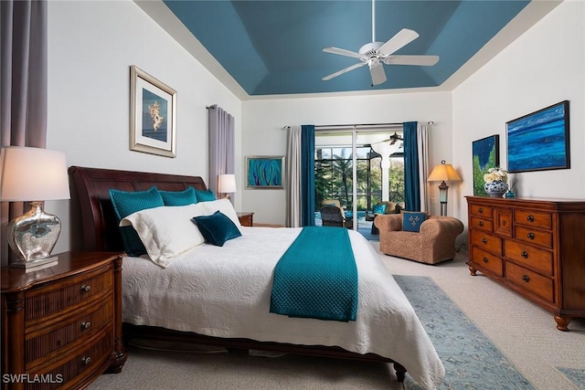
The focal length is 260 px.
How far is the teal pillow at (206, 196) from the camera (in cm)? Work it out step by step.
Opposite edges: (195, 196), (214, 194)
Actual span ≈ 23.0 cm
Apparent span = √((214 − 195)² + (196 − 194)²) = 19 px
Distance = focal length × actual span / apparent span = 260 × 23.0 / 19 = 314.7 cm
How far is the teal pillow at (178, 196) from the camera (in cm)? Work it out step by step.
Opposite edges: (162, 199), (195, 194)
Actual span ≈ 33.8 cm
Apparent span = √((195 − 162)² + (199 − 194)²) = 33 px
Distance = focal length × actual span / apparent span = 260 × 33.8 / 33 = 266.3 cm
